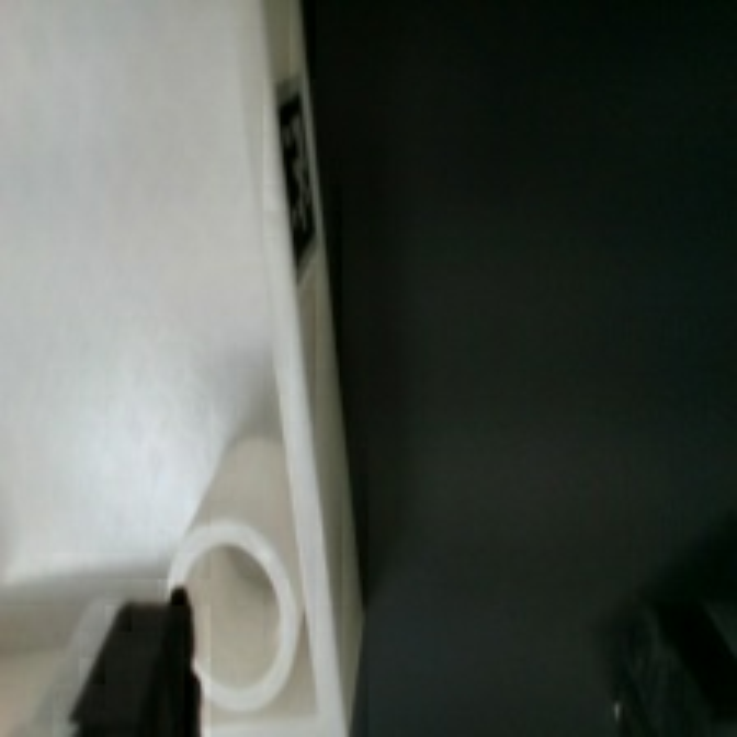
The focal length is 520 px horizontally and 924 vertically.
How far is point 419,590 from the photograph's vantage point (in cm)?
15.9

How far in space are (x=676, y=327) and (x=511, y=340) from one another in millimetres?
41

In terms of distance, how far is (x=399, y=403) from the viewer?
14.6 cm

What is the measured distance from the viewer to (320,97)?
0.13 m

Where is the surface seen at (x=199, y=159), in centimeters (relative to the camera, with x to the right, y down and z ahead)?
(-4.5, -2.9, 13.4)

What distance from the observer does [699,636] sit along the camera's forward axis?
7.3 cm

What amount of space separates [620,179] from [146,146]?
11.9 cm

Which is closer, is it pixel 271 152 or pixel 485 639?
pixel 271 152

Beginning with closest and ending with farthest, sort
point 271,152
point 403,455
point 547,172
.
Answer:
point 271,152, point 547,172, point 403,455

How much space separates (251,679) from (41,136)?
9.7 cm

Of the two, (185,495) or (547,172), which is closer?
(547,172)

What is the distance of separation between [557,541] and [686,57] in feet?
0.26

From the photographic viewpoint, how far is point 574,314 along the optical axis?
136mm

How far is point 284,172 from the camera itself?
0.11 metres

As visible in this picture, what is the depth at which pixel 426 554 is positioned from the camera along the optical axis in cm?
15.6

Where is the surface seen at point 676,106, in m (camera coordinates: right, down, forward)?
(0.072, -0.034, 0.123)

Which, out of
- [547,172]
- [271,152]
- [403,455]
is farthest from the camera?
[403,455]

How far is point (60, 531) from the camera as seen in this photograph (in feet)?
0.54

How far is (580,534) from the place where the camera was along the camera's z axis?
15.0cm

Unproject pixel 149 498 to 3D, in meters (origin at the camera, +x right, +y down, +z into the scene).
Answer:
(-0.068, 0.023, 0.158)

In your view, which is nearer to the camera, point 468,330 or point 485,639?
point 468,330

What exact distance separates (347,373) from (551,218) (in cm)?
5.8

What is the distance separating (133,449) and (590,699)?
0.478 ft
